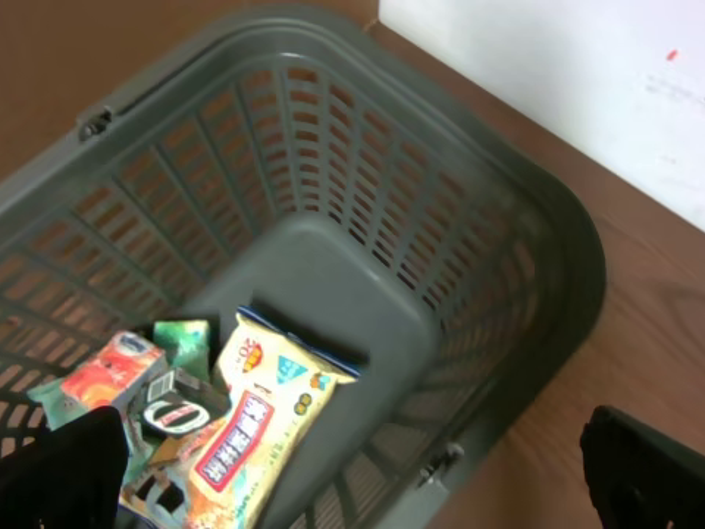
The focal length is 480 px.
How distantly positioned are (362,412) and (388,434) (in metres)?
0.060

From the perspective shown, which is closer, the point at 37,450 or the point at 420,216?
the point at 37,450

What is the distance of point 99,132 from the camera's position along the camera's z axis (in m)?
0.286

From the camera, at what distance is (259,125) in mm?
370

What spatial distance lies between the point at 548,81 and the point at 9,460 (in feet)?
2.050

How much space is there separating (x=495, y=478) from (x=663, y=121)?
41.1 cm

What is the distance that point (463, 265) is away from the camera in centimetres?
38.6

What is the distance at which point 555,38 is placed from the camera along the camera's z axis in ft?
1.704

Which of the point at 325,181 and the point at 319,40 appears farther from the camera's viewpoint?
the point at 325,181

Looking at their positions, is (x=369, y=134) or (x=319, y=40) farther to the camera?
(x=369, y=134)

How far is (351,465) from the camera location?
41.8cm

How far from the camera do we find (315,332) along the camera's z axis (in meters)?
0.498

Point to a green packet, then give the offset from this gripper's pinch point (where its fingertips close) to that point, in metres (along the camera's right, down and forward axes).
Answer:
(190,341), offset (-0.155, 0.041, 0.364)

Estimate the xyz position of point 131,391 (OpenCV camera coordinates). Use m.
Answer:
(-0.192, 0.110, 0.411)

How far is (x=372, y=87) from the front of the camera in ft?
1.041

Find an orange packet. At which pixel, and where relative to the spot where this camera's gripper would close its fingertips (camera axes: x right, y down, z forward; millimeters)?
(110, 366), offset (-211, 56, 320)

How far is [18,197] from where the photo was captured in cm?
27.1

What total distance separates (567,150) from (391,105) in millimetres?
390

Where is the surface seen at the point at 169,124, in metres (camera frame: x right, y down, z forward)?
(-0.118, -0.091, 0.307)
